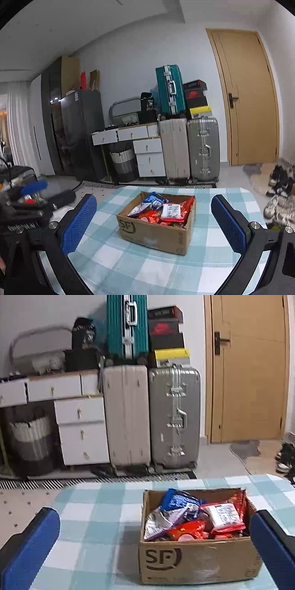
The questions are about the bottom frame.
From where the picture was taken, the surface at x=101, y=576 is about 14.1 in away.
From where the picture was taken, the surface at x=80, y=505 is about 23.4 in away.
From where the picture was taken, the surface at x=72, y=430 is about 67.0 in away.
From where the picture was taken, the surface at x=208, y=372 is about 86.7 in away.
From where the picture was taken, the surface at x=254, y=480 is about 27.0 in away.
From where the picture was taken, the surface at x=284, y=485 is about 25.0 in away.
